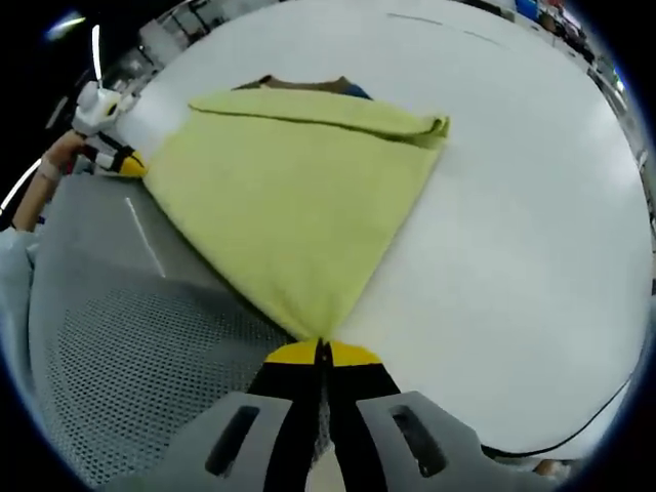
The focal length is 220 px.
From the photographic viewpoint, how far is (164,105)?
0.360 m

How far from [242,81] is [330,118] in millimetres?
214

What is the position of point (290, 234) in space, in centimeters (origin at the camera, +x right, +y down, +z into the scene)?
(-2.2, -0.8, 13.9)

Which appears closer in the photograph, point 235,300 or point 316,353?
point 316,353

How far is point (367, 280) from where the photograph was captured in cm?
11.7

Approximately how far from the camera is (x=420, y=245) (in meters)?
0.119

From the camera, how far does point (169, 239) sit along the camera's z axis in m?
0.183

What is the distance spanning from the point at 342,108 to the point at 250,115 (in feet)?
0.347

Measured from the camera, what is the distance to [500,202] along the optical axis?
0.110m

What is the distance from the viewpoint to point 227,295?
0.150m

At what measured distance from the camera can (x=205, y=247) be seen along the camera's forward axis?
156 millimetres

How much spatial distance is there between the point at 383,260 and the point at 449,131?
119 millimetres

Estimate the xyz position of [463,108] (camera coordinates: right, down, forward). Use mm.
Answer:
(127, -126, 137)

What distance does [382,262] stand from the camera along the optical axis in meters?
0.122

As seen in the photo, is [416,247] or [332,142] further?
[332,142]

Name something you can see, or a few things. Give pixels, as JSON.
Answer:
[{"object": "thin strip", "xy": [419, 18]}, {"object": "table", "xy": [534, 226]}]

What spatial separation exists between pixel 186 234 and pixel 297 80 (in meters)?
0.212

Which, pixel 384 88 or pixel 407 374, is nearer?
pixel 407 374
